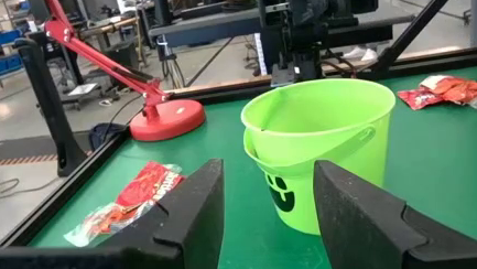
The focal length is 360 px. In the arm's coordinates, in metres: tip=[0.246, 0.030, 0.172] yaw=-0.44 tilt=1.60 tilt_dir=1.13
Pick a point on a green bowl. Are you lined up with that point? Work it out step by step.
Green bowl: at (322, 147)
Spot straight below the gripper: below the picture
Error right in the picture ~ 0.044 m
Error up in the picture ~ 0.165 m
Picture right, in the arm's axes = (cos(yaw), sin(yaw)) = (cos(-0.44), sin(-0.44)) = (0.905, -0.426)
Picture up, in the arm's axes = (-sin(yaw), cos(yaw)) = (0.426, 0.905)
Move = error right * picture right + error up * picture up = 0.044 * (0.905, -0.426) + 0.165 * (0.426, 0.905) = (0.110, 0.131) m
Goal = tip + move = (0.246, 0.030) + (0.110, 0.131) = (0.356, 0.161) m
Length of the move = sqrt(0.110**2 + 0.131**2) = 0.171 m
Lined up (within 0.02 m)? 0.171 >= 0.02, so no
